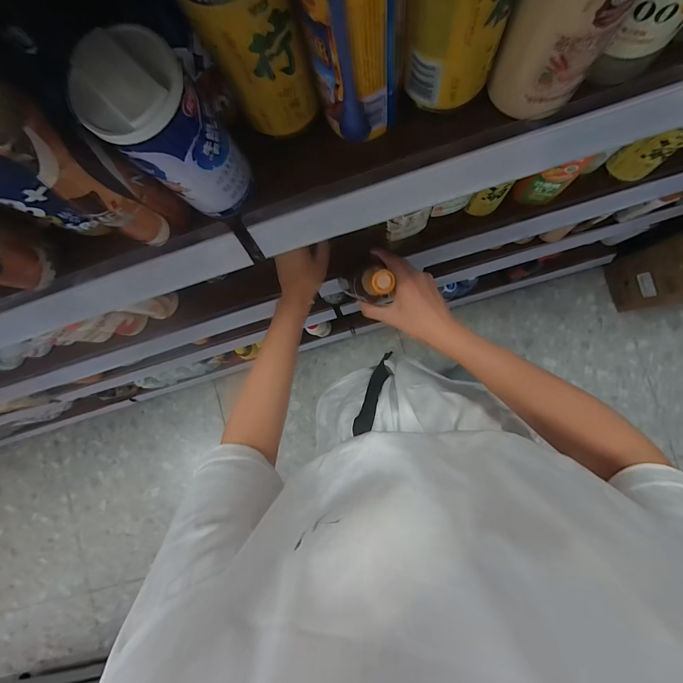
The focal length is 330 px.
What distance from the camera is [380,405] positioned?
1.384 feet

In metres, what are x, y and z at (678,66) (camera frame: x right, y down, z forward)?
(0.271, -0.221, 0.269)

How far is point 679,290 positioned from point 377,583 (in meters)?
1.35

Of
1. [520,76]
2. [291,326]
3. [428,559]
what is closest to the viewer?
[428,559]

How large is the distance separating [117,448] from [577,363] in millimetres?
2098

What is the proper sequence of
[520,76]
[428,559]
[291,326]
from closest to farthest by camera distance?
[428,559] < [520,76] < [291,326]

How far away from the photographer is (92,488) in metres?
1.71

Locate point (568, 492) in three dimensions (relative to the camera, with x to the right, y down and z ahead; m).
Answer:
(0.153, 0.102, 0.226)

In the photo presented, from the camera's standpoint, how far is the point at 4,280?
286 millimetres

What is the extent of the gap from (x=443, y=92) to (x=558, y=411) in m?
0.30

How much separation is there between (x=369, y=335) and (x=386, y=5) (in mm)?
1255

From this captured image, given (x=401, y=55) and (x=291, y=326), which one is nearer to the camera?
(x=401, y=55)

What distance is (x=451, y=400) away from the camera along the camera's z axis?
1.427ft

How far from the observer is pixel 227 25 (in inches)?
7.33

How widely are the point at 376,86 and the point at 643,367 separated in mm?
1559

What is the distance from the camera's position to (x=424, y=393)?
443 mm

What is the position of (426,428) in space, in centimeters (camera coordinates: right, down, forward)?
(9.8, 10.0, 38.5)

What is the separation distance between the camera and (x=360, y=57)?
0.20 m

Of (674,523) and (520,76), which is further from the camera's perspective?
(520,76)

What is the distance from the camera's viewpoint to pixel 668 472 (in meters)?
0.26

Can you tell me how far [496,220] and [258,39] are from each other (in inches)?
18.80

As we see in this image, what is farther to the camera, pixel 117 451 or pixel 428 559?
pixel 117 451

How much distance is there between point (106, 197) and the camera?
228 mm
